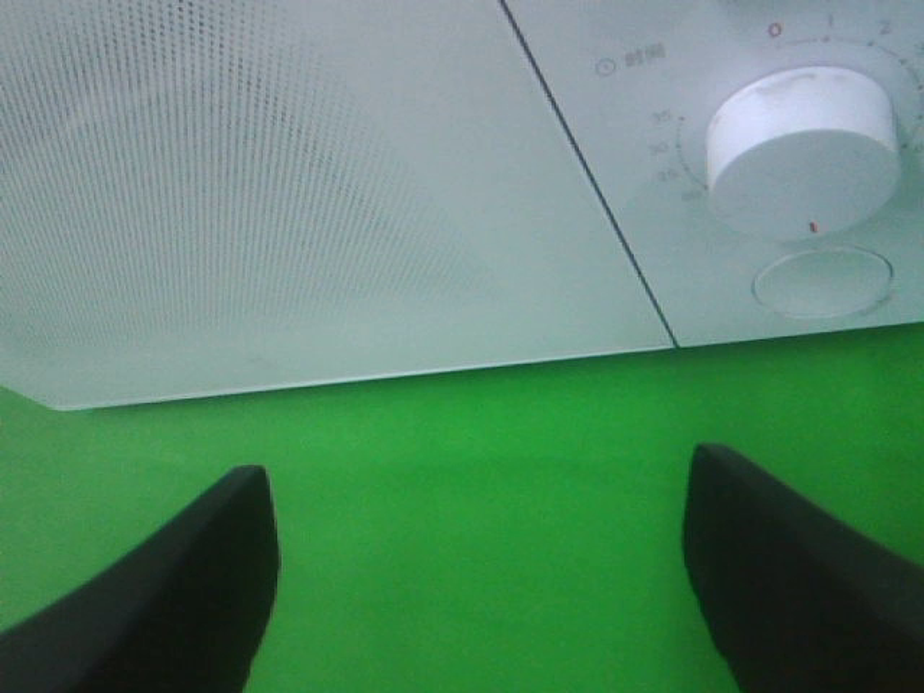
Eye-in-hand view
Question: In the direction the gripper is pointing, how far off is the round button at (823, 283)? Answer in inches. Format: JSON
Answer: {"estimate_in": 3.5}

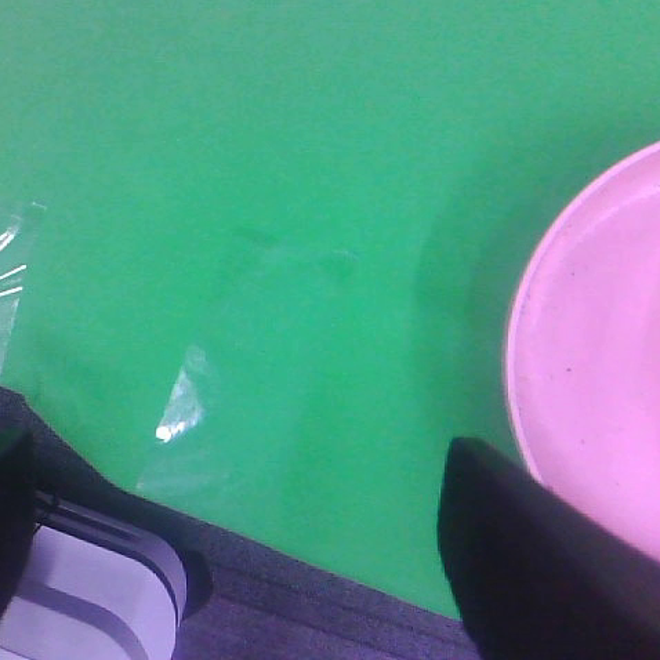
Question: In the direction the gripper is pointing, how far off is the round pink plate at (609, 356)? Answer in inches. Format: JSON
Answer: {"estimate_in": 5.9}

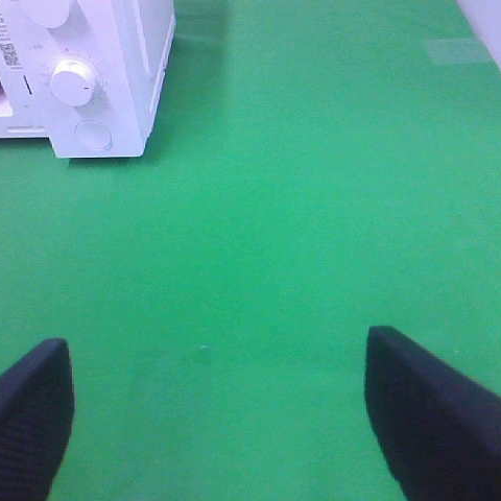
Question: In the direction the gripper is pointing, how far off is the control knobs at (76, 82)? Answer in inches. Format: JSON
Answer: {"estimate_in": 14.5}

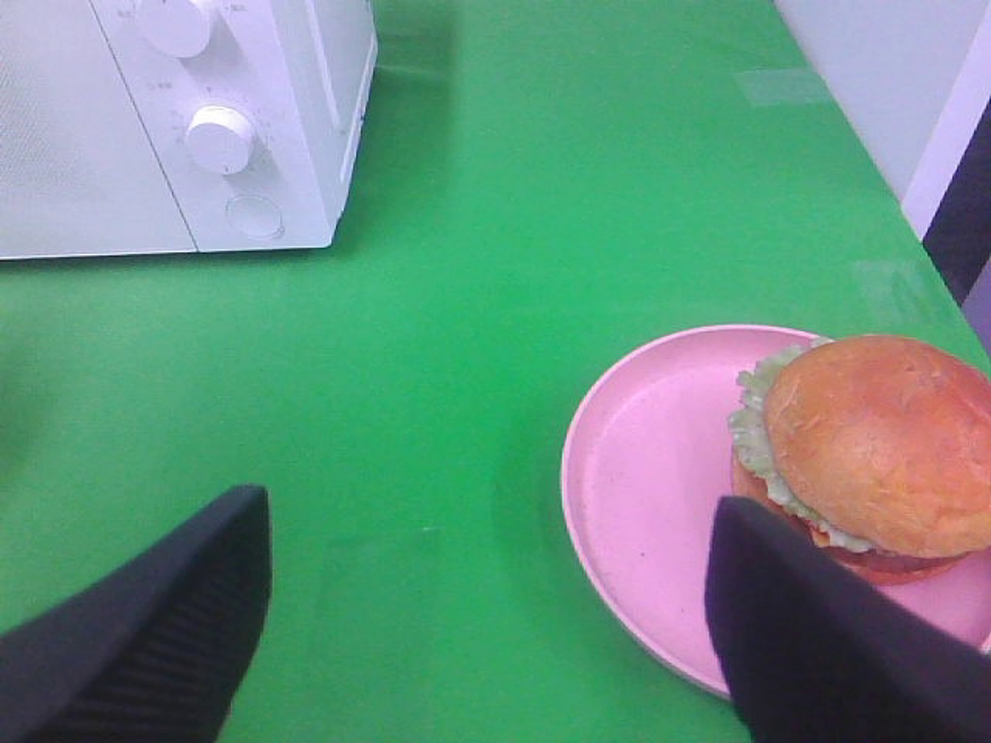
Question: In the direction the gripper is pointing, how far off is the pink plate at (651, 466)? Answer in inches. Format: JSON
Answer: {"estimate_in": 9.4}

